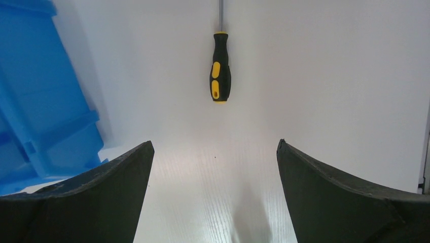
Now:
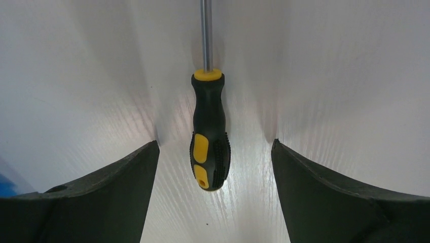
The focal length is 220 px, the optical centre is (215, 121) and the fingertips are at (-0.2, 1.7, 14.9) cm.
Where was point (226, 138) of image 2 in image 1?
[228, 68]
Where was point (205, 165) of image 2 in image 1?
[218, 79]
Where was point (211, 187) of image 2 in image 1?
[220, 96]
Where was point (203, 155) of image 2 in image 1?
[216, 72]
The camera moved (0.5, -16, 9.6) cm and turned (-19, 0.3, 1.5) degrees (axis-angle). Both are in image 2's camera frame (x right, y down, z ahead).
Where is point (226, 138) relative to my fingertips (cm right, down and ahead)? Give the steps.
Same point in image 1: (228, 68)
Lens distortion: small
Corrected for the turn = (228, 68) rotated by (19, -0.3, -1.5) degrees = (226, -20)
Parallax in y = -20 - 138 = -158 px
Pixels from centre = -20 - 121 = -141 px
Depth = (focal length * move down - pixels from centre * move ahead) / parallax = (220 * (-16) - (-141) * 9.6) / (-158) = (-3520 - (-1353.6)) / (-158) = -2166.4 / (-158) = 13.7 cm
Right of the camera = (x - centre x) * depth / focal length = (226 - 215) * 13.7 / 220 = 0.7 cm
Down from the camera = (y - centre y) * depth / focal length = (138 - 121) * 13.7 / 220 = 1.1 cm
Offset = (right, down, depth) - fingertips = (0.7, 1.1, 13.7) - (-0.2, 1.7, 14.9) = (0.9, -0.6, -1.2) cm
Between the fingers? maybe
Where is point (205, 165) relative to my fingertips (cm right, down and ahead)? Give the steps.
Same point in image 1: (218, 79)
Lens distortion: small
Corrected for the turn = (218, 79) rotated by (19, -0.3, -1.5) degrees = (215, -5)
Parallax in y = -5 - 165 = -170 px
Pixels from centre = -5 - 121 = -126 px
Depth = (focal length * move down - pixels from centre * move ahead) / parallax = (220 * (-16) - (-126) * 9.6) / (-170) = (-3520 - (-1209.6)) / (-170) = -2310.4 / (-170) = 13.6 cm
Right of the camera = (x - centre x) * depth / focal length = (205 - 215) * 13.6 / 220 = -0.6 cm
Down from the camera = (y - centre y) * depth / focal length = (165 - 121) * 13.6 / 220 = 2.7 cm
Offset = (right, down, depth) - fingertips = (-0.6, 2.7, 13.6) - (-0.2, 1.7, 14.9) = (-0.4, 1.0, -1.3) cm
Between the fingers? yes
